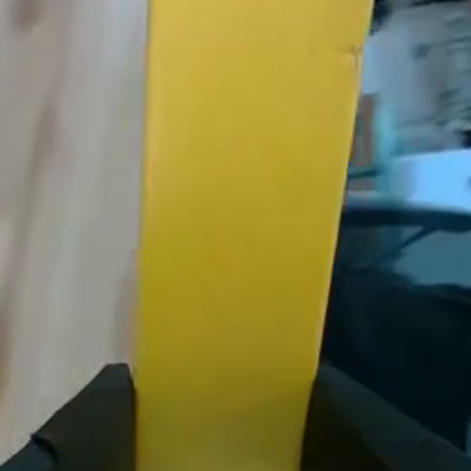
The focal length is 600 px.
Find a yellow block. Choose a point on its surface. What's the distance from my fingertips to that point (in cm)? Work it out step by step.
Where the fingertips would meet: pixel (216, 395), depth ≈ 11.0 cm
Yellow block: pixel (257, 17), depth ≈ 7.8 cm
Forward = object depth - fingertip depth = 7.8 - 11.0 = -3.2 cm
Right of the fingertips ≈ 0.3 cm
Down from the fingertips ≈ -5.5 cm
Straight-line distance = √(forward² + right² + down²) = √((-3.2)² + 0.3² + (-5.5)²) = 6.4 cm
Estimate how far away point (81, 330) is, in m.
0.326
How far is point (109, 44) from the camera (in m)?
0.347
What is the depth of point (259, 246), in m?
0.088
